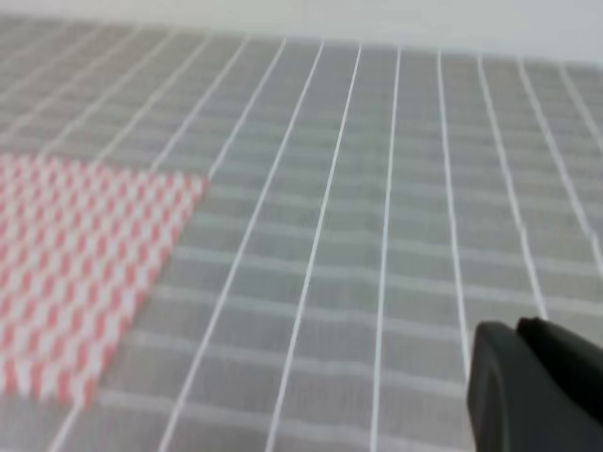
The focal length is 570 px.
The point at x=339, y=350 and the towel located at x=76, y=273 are 157 mm apart.
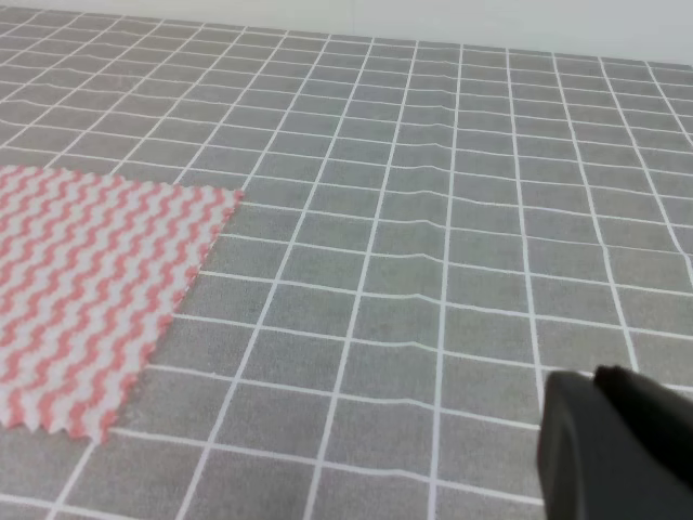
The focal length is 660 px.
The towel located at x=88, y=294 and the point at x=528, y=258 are 238 mm apart.
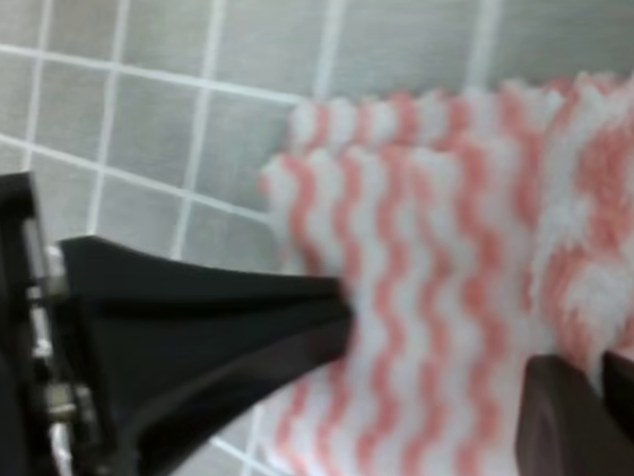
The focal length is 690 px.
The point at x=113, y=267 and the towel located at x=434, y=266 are 75 mm apart.
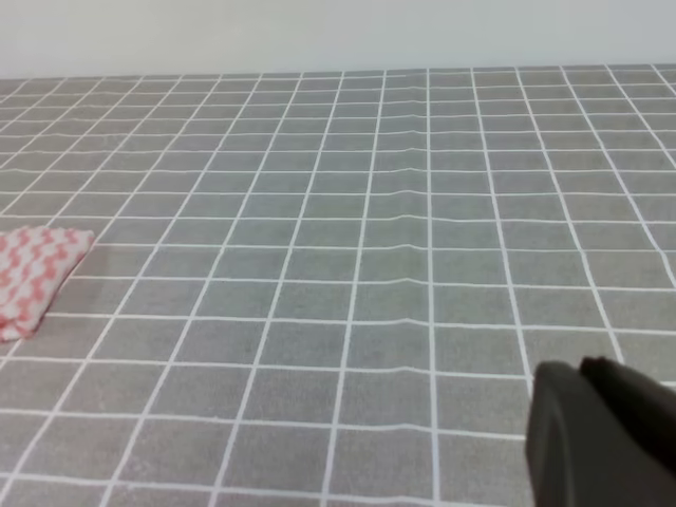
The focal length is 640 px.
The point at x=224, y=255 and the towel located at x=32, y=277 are 113 mm apart.
